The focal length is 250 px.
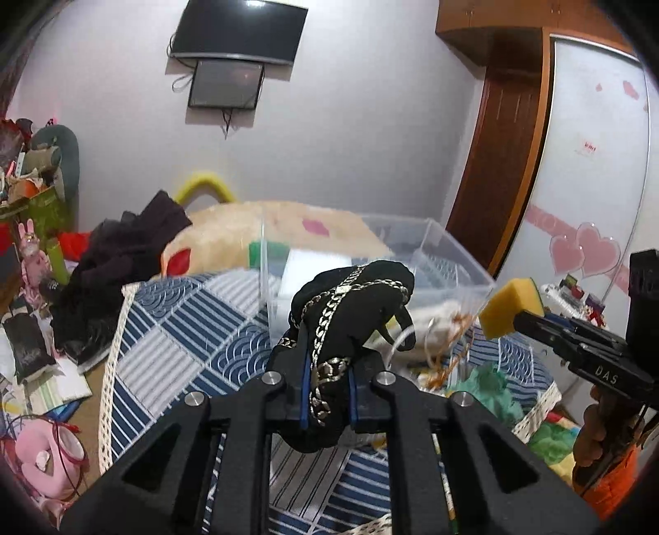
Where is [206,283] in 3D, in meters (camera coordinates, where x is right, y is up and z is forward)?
(-0.147, -0.021, 0.277)

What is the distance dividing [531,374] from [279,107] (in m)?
1.614

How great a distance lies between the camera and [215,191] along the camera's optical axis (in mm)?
1394

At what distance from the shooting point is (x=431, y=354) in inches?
7.32

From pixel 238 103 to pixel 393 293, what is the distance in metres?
1.457

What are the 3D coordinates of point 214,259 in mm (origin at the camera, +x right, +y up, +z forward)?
(-268, 15, 543)

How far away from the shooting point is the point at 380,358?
94 millimetres

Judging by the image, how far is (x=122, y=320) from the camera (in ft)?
0.677

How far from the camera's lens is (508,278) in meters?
1.185

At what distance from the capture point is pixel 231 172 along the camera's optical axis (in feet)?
4.522

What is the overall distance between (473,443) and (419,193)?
7.392 ft

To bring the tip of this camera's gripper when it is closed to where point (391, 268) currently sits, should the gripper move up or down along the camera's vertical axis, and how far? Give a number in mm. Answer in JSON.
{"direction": "up", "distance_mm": 34}

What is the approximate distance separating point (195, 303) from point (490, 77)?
2724mm

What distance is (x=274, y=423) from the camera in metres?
0.064

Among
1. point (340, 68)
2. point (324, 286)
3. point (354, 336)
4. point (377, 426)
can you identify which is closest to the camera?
point (377, 426)

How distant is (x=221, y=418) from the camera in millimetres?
62

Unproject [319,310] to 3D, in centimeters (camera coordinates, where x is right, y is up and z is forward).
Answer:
(-0.5, -1.8, 10.3)

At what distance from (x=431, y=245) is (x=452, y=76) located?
7.108ft

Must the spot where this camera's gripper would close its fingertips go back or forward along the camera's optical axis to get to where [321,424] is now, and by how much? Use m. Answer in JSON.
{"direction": "back", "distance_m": 0.050}

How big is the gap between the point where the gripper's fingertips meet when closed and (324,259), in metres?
0.186

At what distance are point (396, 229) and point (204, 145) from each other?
4.448 feet

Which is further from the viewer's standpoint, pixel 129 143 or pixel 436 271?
pixel 129 143

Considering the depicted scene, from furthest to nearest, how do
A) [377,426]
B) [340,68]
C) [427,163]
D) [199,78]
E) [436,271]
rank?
[427,163], [340,68], [199,78], [436,271], [377,426]

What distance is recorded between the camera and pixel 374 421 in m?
0.064

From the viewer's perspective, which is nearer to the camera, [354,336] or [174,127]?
[354,336]

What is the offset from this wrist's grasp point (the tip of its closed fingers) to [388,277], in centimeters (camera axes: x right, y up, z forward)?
(2.6, 3.0, -1.9)
